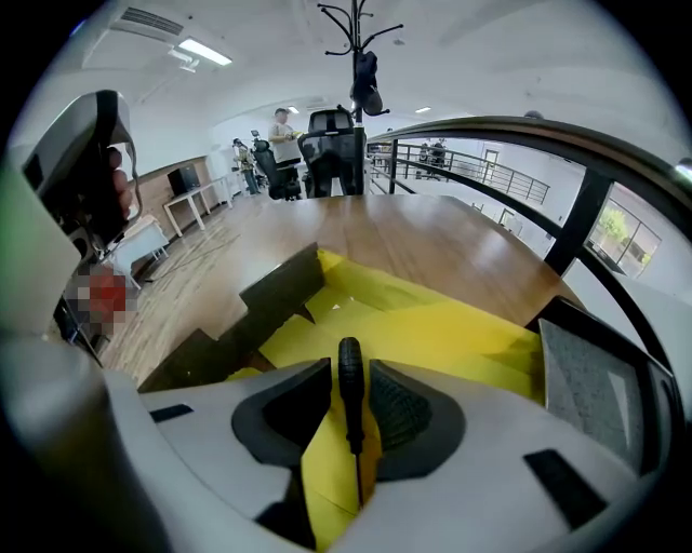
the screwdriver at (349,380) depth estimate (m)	0.10
